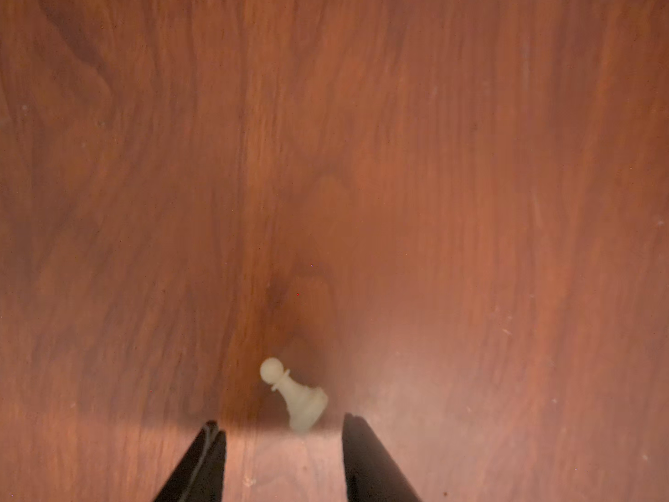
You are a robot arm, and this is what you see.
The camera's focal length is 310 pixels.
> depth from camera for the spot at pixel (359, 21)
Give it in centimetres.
10.9 cm
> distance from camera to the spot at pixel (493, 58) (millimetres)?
117 mm
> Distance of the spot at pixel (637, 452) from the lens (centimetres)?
14.0 cm
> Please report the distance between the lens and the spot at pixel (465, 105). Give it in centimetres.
11.7 cm
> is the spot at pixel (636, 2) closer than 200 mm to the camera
yes
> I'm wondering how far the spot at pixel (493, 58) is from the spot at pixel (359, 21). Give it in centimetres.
4.9 cm
